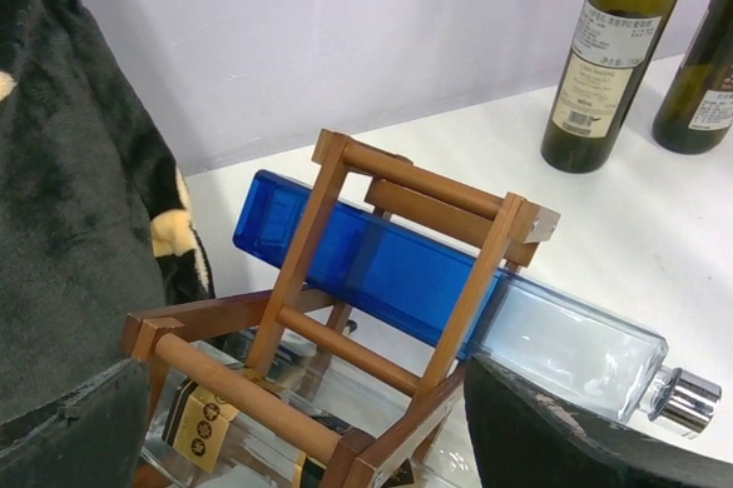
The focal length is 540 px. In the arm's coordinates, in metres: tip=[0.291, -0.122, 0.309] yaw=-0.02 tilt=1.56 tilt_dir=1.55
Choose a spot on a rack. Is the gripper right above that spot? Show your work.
Rack: at (504, 225)
Going straight down, the gripper lands at: (323, 465)
Gap right in the image ≈ 0.093 m
Gap up in the image ≈ 0.118 m
Image right, in the arm's axes = (cos(yaw), sin(yaw)) = (cos(-0.02), sin(-0.02)) = (1.000, -0.020)
Image up, in the arm's axes = (-sin(yaw), cos(yaw)) = (0.020, 1.000)
Move = gap right * image right + gap up * image up = 0.093 * (1.000, -0.020) + 0.118 * (0.020, 1.000) = (0.095, 0.116) m
Target = tip + move = (0.291, -0.122) + (0.095, 0.116) = (0.386, -0.006) m
Length of the move = sqrt(0.095^2 + 0.116^2) = 0.150 m
Lined up (within 0.02 m)? 0.150 >= 0.02, so no
